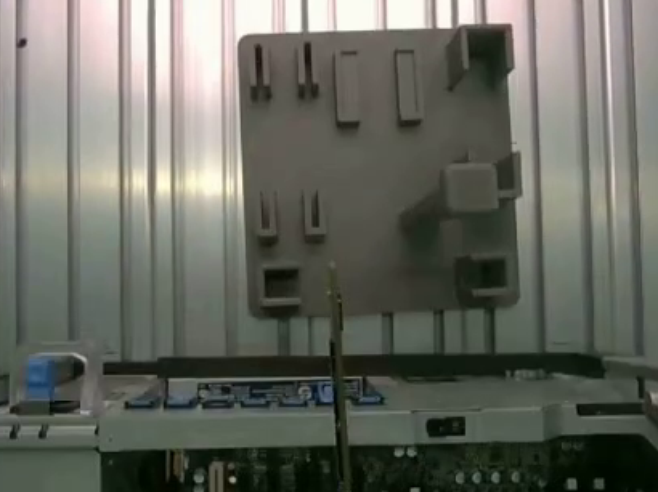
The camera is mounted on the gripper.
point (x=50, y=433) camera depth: 303 millimeters
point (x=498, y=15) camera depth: 515 millimeters
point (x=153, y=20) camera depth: 497 millimeters
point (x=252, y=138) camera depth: 484 millimeters
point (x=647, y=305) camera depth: 499 millimeters
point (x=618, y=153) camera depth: 510 millimeters
